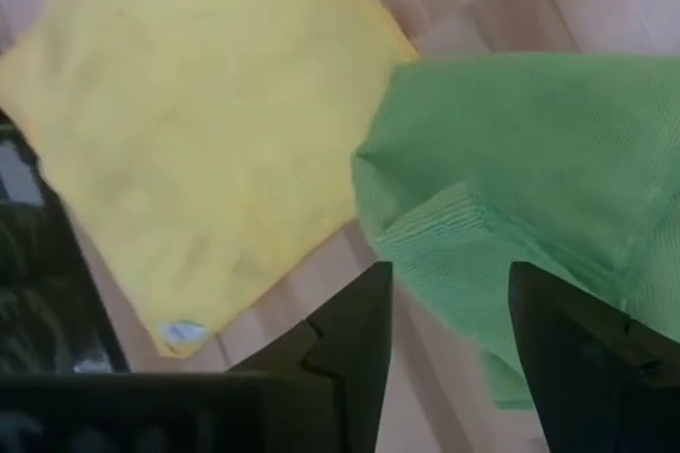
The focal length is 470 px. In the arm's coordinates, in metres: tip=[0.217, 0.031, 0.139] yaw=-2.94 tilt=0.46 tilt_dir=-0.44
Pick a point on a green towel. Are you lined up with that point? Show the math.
Green towel: pixel (579, 165)
Spot straight below the gripper: (512, 225)
Gap right in the picture ≈ 0.023 m
Gap up in the picture ≈ 0.024 m
Picture right, in the arm's axes = (cos(yaw), sin(yaw)) = (cos(-2.94), sin(-2.94)) = (-0.980, -0.200)
Picture up, in the arm's axes = (-sin(yaw), cos(yaw)) = (0.200, -0.980)
Move = gap right * picture right + gap up * picture up = 0.023 * (-0.980, -0.200) + 0.024 * (0.200, -0.980) = (-0.018, -0.028) m
New position = tip + move = (0.217, 0.031) + (-0.018, -0.028) = (0.199, 0.003) m
Distance to move = sqrt((-0.018)^2 + (-0.028)^2) = 0.033 m
Lined up (within 0.02 m)? 0.033 >= 0.02, so no
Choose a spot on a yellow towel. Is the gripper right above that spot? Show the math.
Yellow towel: pixel (187, 86)
Spot straight below the gripper: (512, 225)
Gap right in the picture ≈ -0.231 m
Gap up in the picture ≈ 0.076 m
Picture right, in the arm's axes = (cos(yaw), sin(yaw)) = (cos(-2.94), sin(-2.94)) = (-0.980, -0.200)
Picture up, in the arm's axes = (-sin(yaw), cos(yaw)) = (0.200, -0.980)
Move = gap right * picture right + gap up * picture up = -0.231 * (-0.980, -0.200) + 0.076 * (0.200, -0.980) = (0.242, -0.028) m
New position = tip + move = (0.217, 0.031) + (0.242, -0.028) = (0.459, 0.003) m
Distance to move = sqrt(0.242^2 + (-0.028)^2) = 0.244 m
Lined up (within 0.02 m)? 0.244 >= 0.02, so no
